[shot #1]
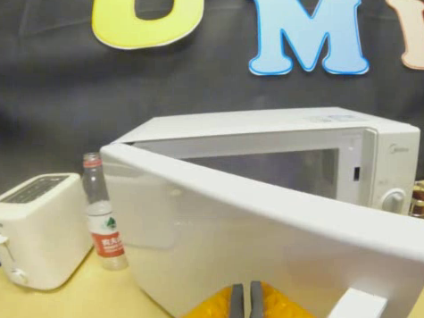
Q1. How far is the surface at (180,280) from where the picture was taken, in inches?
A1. about 10.2 in

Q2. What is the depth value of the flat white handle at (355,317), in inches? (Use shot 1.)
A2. about 3.8 in

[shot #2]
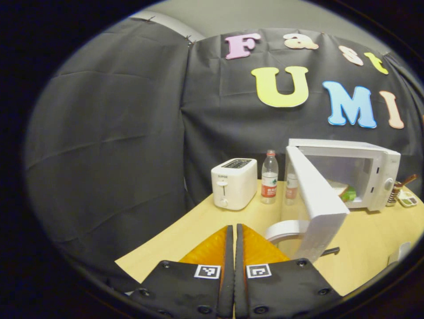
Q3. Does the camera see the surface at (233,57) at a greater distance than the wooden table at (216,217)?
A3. yep

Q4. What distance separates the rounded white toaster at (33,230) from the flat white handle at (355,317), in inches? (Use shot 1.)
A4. about 18.1 in

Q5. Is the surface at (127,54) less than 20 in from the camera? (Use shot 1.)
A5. nope

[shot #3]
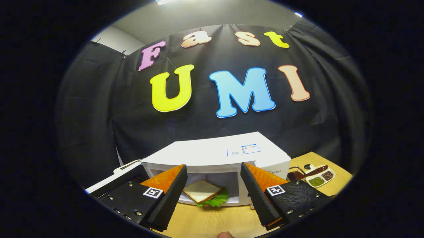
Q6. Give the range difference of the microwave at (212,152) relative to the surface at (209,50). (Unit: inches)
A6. about -11.1 in

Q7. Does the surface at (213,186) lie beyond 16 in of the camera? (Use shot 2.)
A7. yep

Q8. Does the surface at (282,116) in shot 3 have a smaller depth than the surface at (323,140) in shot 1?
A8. nope

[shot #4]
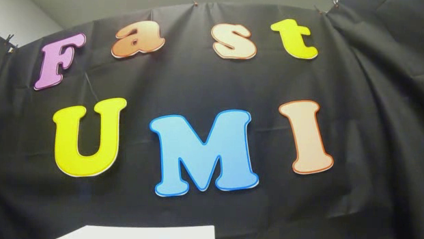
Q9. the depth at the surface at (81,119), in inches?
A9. about 28.3 in

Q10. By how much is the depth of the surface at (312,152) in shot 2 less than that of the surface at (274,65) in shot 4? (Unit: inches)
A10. 19.9 in

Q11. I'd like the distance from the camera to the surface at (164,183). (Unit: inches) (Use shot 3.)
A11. about 3.5 in

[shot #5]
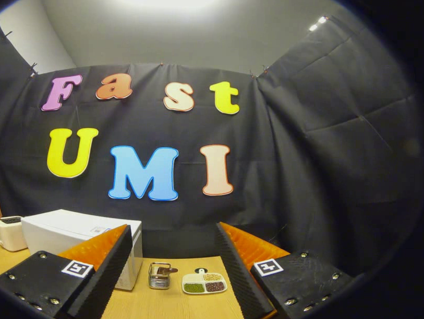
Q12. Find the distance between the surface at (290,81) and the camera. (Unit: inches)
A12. about 30.5 in

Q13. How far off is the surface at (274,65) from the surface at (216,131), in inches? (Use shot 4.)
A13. about 15.7 in

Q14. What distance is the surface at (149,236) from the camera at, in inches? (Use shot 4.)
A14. about 18.1 in

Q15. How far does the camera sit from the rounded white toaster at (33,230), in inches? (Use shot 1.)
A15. about 15.2 in

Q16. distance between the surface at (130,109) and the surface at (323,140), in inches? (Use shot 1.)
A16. about 20.2 in

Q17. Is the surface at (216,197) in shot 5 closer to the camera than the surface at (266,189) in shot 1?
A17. nope

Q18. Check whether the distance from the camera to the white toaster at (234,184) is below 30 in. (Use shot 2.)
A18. yep

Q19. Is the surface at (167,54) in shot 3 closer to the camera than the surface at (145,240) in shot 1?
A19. nope

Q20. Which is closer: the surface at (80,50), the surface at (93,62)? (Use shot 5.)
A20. the surface at (80,50)

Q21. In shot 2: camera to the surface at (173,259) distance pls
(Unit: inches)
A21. about 11.0 in

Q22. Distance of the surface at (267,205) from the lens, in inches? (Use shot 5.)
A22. about 33.4 in

